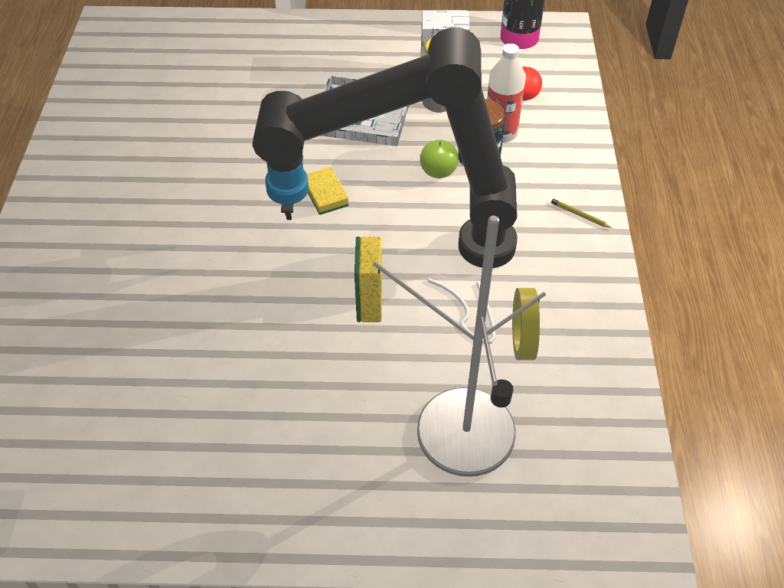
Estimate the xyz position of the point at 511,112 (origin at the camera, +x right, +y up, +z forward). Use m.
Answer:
(0.234, 0.356, 1.754)

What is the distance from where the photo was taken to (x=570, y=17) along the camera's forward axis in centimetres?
207.6

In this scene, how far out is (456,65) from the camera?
4.164 ft

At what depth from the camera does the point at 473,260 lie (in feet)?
5.24

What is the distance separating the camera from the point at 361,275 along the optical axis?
120.8cm

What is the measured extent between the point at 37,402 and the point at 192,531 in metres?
0.35

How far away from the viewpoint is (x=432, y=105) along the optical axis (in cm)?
185.2

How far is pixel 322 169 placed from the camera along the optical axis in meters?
1.73

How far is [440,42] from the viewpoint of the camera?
1.31m

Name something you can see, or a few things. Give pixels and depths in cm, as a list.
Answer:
- cap (501, 393): 101.8 cm
- pencil (580, 213): 167.9 cm

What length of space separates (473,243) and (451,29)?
415 millimetres

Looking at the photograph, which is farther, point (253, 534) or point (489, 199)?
point (489, 199)

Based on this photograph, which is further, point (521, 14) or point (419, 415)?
point (521, 14)

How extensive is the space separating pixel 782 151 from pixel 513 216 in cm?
164.1

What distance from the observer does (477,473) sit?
4.411 ft

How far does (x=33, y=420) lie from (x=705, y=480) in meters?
1.48

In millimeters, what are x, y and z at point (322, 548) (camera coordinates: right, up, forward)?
(-100, -367, 1283)

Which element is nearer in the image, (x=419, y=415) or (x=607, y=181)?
(x=419, y=415)
